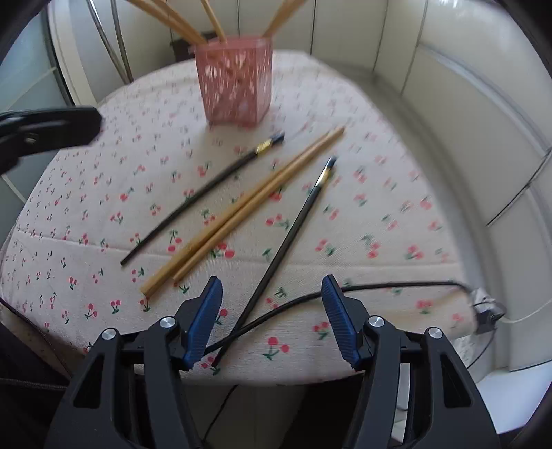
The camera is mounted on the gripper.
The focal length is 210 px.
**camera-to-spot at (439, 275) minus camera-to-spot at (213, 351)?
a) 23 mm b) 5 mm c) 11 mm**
a) 23 mm

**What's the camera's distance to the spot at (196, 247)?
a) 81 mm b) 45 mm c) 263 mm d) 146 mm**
d) 146 mm

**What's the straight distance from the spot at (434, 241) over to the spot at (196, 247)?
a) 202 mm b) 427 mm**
a) 202 mm

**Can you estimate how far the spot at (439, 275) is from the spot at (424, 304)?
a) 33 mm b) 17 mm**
a) 33 mm

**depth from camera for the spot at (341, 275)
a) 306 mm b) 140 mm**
b) 140 mm

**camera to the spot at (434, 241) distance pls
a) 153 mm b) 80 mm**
a) 153 mm

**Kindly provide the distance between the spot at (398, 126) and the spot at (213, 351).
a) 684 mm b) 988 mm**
b) 988 mm

